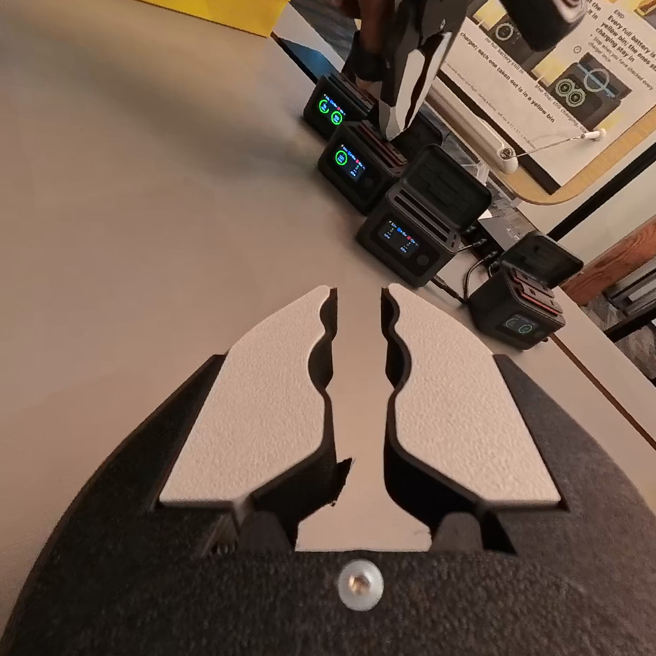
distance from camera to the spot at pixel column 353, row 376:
0.24 m
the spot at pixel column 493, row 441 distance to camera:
0.07 m
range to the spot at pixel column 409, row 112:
0.33 m
